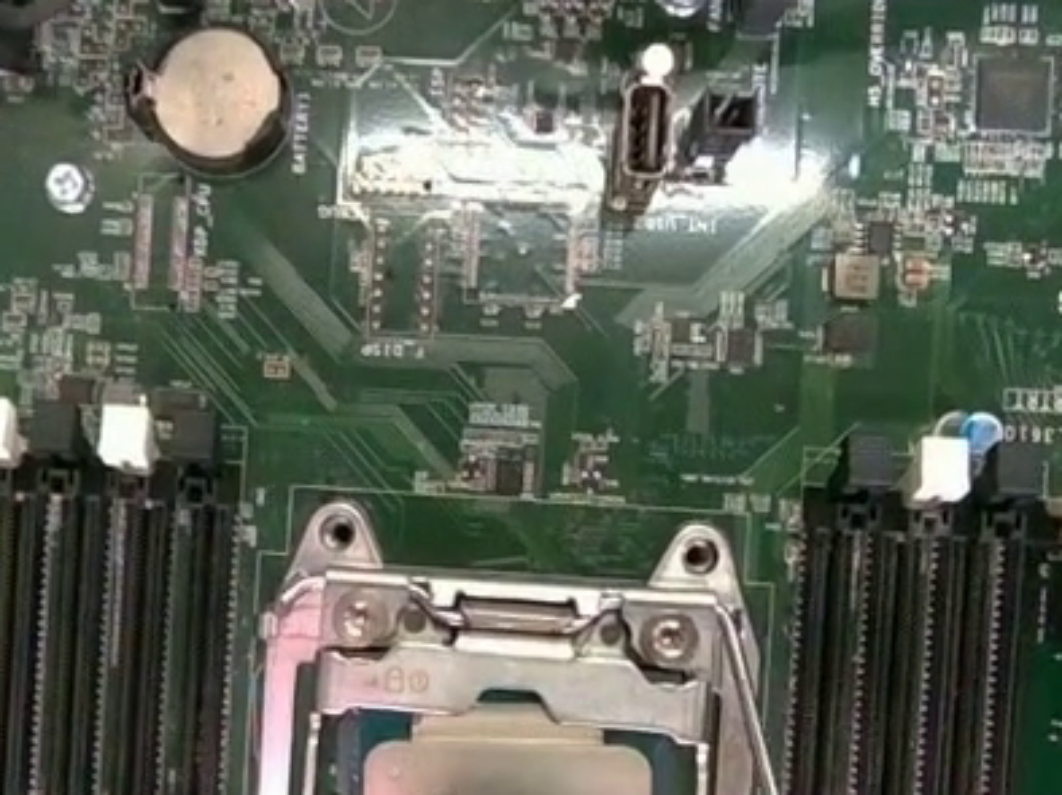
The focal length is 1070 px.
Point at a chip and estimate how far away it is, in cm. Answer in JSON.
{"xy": [1014, 87], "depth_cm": 16.3}
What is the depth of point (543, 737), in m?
0.16
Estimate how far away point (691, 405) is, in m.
0.17
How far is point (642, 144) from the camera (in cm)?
15.4
